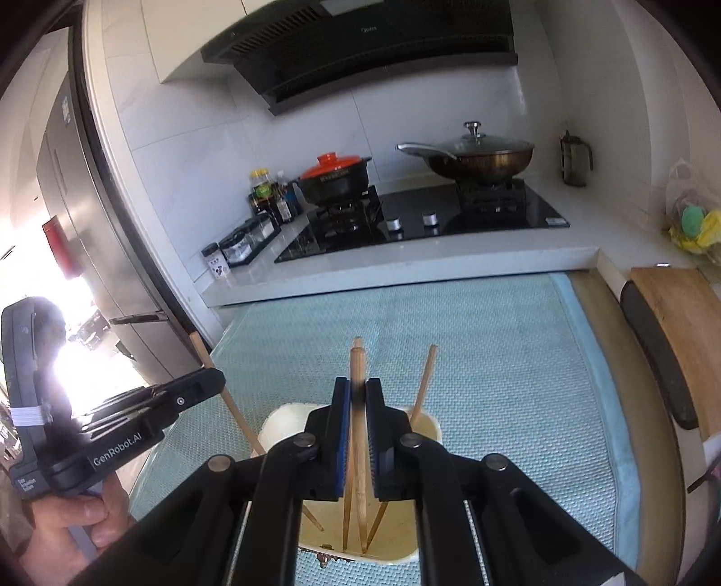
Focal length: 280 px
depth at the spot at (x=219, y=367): 0.528 m
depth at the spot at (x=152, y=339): 0.936 m
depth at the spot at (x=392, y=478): 0.068 m
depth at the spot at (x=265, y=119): 0.866 m
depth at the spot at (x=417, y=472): 0.067 m
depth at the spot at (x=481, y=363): 0.358 m
